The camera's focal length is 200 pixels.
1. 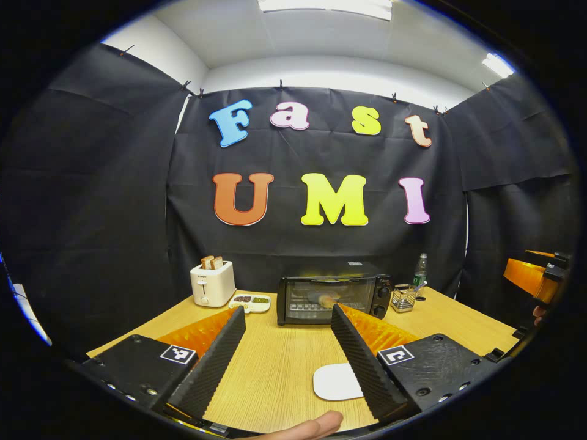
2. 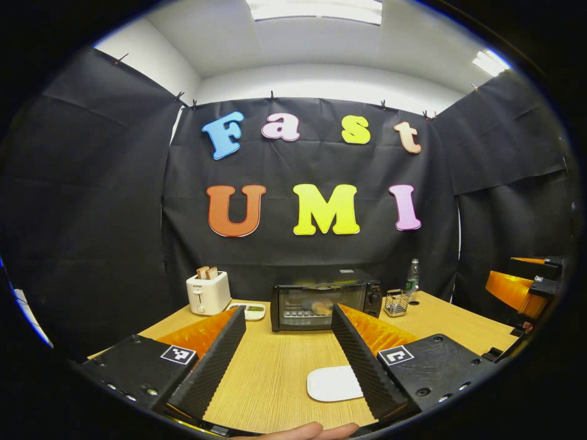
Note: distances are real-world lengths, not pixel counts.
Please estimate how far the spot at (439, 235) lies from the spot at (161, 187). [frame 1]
Somewhere around 1485 millimetres.

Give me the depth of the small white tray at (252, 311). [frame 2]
I'd estimate 648 millimetres.

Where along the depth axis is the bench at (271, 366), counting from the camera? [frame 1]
Somewhere near 304 millimetres.

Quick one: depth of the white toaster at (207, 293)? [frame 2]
Roughly 573 millimetres.

